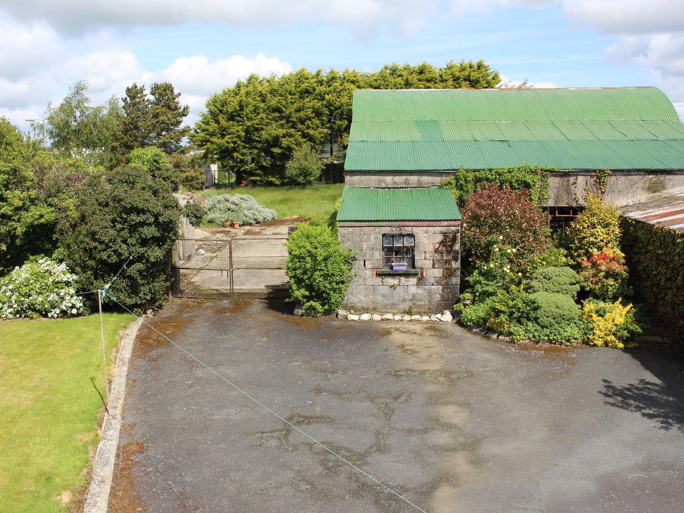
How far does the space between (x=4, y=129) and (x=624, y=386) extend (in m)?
27.6

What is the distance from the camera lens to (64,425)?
33.1ft

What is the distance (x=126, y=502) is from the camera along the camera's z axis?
8190mm

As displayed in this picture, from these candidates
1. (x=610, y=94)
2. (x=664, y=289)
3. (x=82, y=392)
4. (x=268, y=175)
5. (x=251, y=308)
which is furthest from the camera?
(x=268, y=175)

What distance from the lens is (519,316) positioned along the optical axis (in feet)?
48.0

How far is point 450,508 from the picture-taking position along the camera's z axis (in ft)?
25.4

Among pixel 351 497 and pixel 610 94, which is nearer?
pixel 351 497

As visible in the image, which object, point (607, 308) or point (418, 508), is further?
point (607, 308)

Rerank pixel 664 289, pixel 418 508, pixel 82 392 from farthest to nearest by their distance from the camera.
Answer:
pixel 664 289, pixel 82 392, pixel 418 508

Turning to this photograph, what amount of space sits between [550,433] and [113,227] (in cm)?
1259

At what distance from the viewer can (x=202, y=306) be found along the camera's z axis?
18.2 meters

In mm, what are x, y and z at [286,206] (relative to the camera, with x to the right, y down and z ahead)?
(-3886, -3484, 38512)

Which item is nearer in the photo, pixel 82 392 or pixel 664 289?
pixel 82 392

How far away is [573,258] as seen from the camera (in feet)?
55.8

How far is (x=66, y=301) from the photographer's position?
16174 millimetres

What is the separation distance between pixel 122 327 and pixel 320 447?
334 inches

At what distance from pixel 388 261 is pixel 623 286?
6568 mm

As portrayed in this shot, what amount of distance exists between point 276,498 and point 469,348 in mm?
7319

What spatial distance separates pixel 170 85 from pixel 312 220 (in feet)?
120

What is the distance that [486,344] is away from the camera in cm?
1417

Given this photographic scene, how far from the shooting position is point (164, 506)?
26.5 ft

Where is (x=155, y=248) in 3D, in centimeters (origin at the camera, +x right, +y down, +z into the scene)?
(-544, -23, 1622)

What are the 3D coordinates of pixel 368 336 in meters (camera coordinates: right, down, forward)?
(0.74, 2.17, 14.99)
